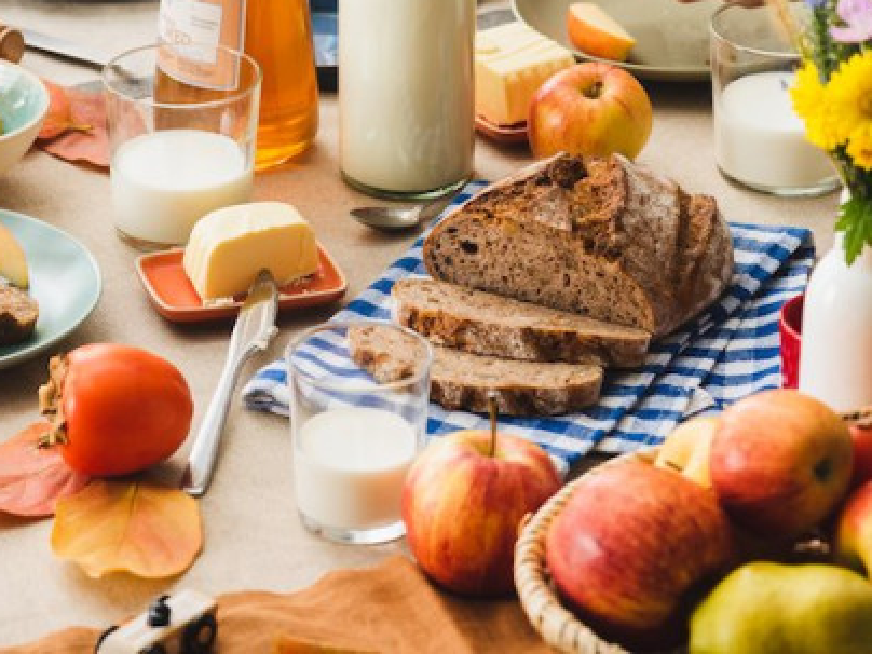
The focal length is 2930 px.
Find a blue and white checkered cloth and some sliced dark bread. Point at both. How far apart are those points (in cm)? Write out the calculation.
Blue and white checkered cloth: pixel (665, 372), depth ≈ 169.1 cm
Sliced dark bread: pixel (583, 242), depth ≈ 170.7 cm
Gap in the image plane ≈ 8.7 cm
Depth gap = 170.7 - 169.1 = 1.6 cm
Total distance = sqrt(gap in the image plane^2 + depth gap^2) = sqrt(8.7^2 + 1.6^2) = 8.8 cm
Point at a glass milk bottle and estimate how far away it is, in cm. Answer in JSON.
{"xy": [404, 24], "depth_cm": 184.8}
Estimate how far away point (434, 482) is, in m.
1.50
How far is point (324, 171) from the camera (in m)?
1.95
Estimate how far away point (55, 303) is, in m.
1.76
